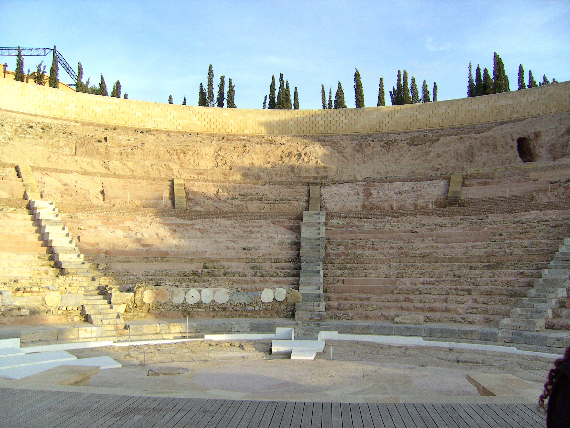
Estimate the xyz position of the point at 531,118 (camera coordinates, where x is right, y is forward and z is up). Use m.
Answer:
(12.18, 22.27, 4.74)

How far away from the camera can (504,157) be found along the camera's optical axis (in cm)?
2172

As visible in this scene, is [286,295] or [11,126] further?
[11,126]

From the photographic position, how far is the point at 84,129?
73.8 feet

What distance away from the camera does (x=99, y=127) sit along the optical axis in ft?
75.5

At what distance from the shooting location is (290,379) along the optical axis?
21.3 feet

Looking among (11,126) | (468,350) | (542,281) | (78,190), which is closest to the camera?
(468,350)

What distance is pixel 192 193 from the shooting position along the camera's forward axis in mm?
19328

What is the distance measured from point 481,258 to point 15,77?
1341 inches

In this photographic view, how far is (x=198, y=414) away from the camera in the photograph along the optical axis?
4258 millimetres

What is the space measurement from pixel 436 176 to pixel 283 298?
11.1 m

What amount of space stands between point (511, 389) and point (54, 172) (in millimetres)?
17564

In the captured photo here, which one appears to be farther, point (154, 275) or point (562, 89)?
point (562, 89)

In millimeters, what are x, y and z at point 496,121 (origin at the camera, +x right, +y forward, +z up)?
(10859, 23109, 4763)

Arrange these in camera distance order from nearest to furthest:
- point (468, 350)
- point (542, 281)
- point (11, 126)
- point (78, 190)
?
point (468, 350) < point (542, 281) < point (78, 190) < point (11, 126)

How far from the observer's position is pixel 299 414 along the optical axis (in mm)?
4242

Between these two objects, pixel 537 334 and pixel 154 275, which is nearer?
pixel 537 334

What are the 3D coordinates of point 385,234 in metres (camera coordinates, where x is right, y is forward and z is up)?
(3.25, 14.54, -0.67)

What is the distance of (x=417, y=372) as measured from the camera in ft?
23.1

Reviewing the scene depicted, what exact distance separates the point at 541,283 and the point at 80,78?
119ft

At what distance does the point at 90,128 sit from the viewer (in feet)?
74.6

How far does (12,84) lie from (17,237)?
13.1 m

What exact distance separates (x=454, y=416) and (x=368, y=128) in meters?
21.9
